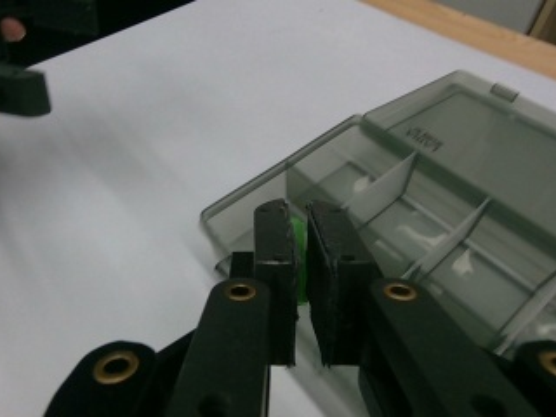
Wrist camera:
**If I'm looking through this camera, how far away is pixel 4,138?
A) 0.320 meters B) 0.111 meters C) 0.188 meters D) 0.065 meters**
A

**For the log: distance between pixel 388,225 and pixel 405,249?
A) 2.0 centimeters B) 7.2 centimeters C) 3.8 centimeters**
A

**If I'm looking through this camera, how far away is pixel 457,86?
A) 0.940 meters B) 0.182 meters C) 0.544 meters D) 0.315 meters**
D

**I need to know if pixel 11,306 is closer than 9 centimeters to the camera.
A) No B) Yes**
A

